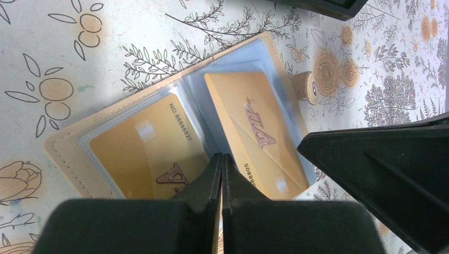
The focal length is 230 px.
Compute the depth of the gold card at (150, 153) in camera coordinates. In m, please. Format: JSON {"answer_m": 0.120}
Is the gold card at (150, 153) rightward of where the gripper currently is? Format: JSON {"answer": false}
